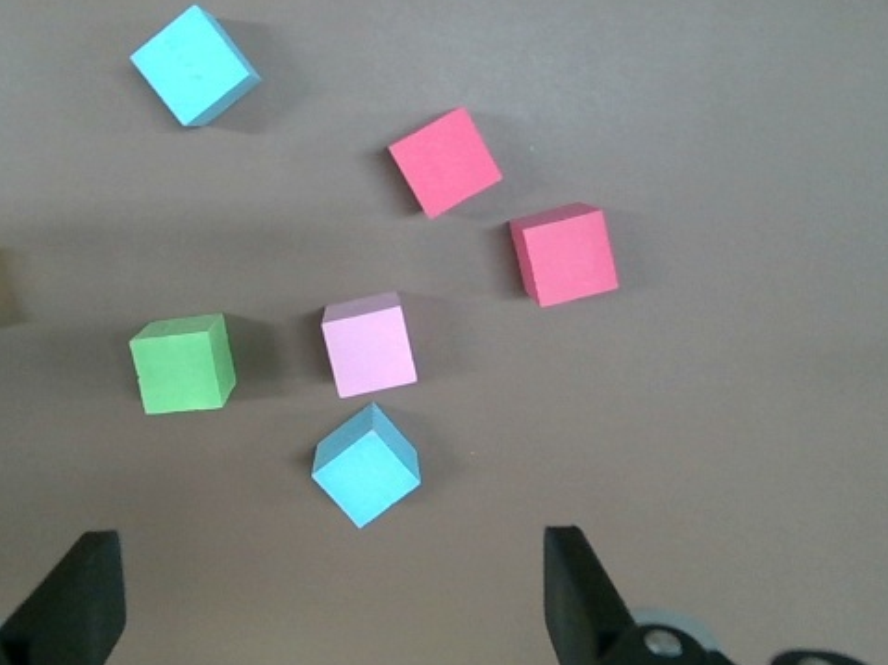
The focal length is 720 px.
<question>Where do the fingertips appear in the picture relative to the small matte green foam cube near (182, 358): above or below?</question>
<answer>below</answer>
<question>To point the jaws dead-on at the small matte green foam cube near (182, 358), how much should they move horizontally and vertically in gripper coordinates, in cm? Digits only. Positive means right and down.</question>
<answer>[-13.3, 4.2]</answer>
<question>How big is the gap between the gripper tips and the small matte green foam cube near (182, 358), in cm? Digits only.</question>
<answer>39.0</answer>
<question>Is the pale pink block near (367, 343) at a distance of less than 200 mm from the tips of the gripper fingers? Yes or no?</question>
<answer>no</answer>
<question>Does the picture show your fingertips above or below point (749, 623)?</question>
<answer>above</answer>
